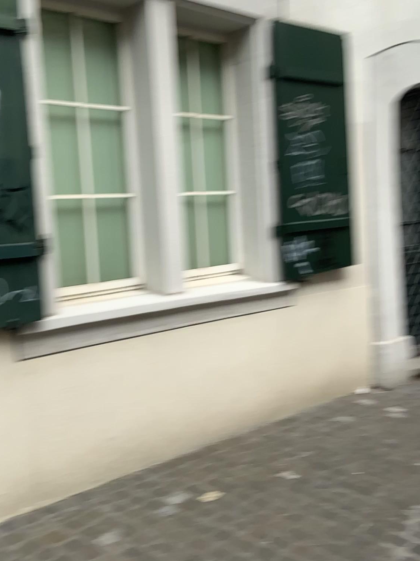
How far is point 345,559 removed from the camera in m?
2.40

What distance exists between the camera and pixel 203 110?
12.7ft

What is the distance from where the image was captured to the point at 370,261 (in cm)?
461

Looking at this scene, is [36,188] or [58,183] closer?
[36,188]

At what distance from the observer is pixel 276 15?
148 inches

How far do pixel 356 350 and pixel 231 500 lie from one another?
2.05 m

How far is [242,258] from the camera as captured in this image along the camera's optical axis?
13.2ft

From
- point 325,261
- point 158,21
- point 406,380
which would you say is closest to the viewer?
point 158,21

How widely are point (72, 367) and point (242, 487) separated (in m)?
1.03

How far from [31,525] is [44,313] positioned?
917mm

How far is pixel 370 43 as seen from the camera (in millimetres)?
4396

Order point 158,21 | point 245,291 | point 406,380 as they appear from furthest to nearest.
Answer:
1. point 406,380
2. point 245,291
3. point 158,21

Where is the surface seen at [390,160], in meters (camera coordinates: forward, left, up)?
(4.73, -1.44, 0.96)

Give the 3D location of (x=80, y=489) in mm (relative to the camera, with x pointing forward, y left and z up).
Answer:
(2987, 633, -1022)

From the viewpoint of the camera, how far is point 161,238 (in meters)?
3.35

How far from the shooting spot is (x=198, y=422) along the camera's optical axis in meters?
3.51

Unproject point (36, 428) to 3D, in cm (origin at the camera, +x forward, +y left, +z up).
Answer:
(283, 81, -69)

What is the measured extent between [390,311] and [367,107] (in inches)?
63.3

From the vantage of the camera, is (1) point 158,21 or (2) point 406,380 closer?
(1) point 158,21

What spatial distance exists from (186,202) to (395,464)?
6.55ft

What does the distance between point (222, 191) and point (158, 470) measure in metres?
1.83

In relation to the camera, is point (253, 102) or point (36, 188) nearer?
point (36, 188)

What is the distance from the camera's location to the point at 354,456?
3379 mm
